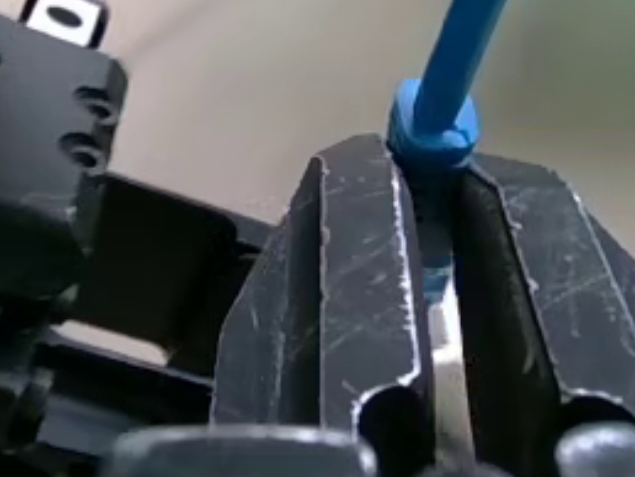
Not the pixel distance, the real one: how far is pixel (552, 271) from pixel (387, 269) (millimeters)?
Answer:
I'd say 13 mm.
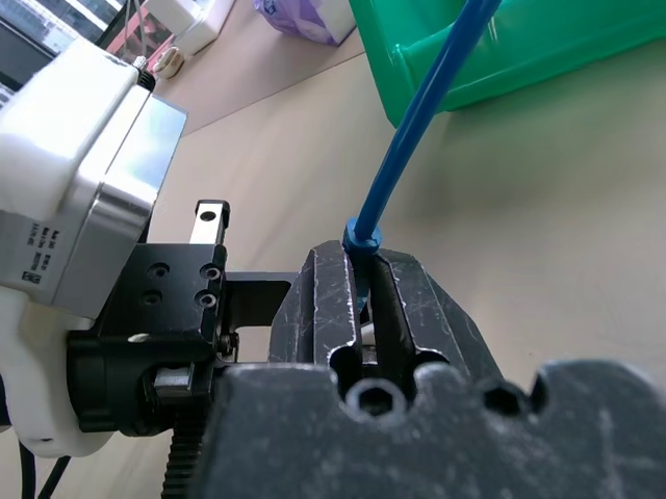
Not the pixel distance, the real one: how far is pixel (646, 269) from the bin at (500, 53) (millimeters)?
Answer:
I'd say 85 mm.
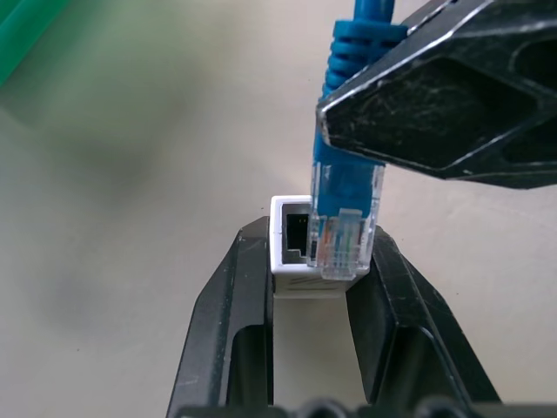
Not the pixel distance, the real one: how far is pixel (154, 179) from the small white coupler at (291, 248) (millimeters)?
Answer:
I'd say 52 mm.
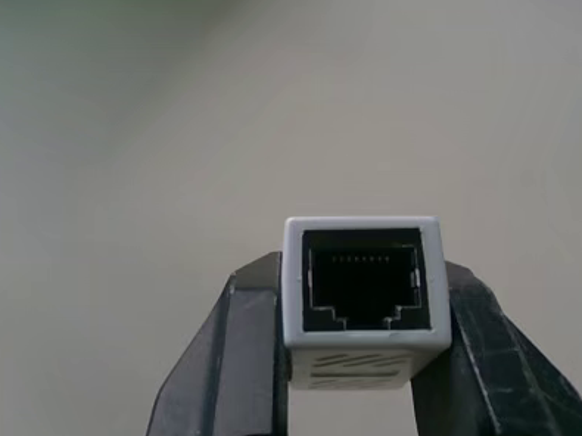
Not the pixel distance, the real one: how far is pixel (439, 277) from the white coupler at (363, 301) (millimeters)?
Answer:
I'd say 10 mm.
